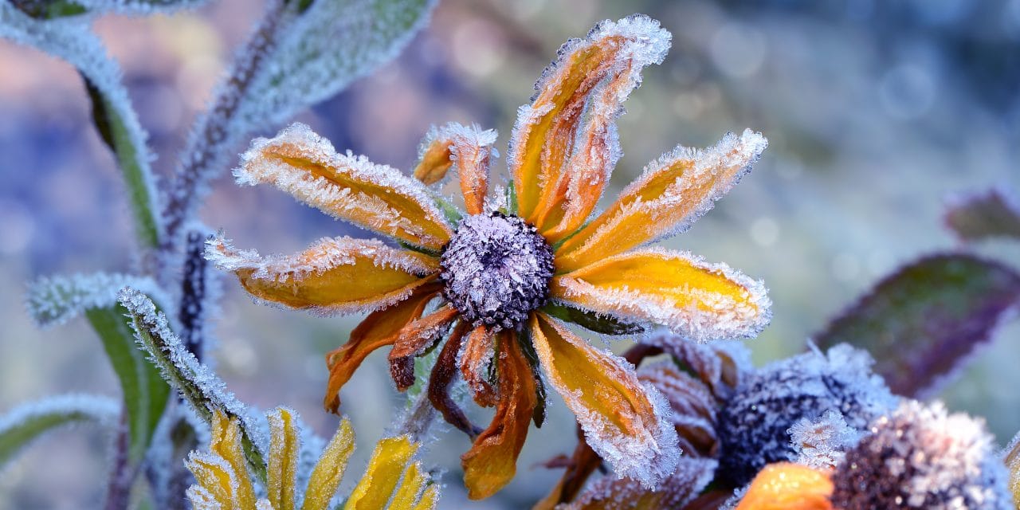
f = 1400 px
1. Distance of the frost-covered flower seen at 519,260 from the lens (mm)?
182
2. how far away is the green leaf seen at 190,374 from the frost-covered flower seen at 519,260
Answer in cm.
4.4
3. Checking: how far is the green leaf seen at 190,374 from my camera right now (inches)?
7.0
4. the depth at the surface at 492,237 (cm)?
18.2
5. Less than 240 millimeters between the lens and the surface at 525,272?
Yes.
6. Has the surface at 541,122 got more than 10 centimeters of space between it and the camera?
Yes.
